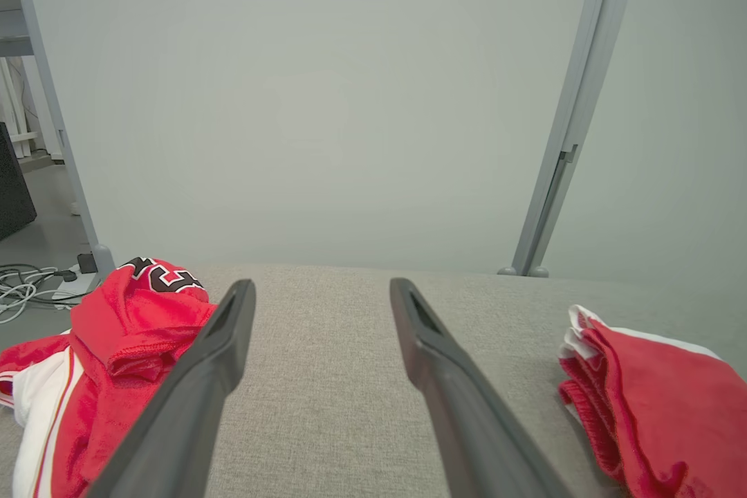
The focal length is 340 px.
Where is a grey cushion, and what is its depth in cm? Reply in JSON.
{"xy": [326, 434], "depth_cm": 23.4}
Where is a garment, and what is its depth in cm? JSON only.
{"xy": [77, 381], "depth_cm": 24.1}
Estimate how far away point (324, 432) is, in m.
0.24
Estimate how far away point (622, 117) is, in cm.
59.7
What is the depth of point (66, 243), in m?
1.45
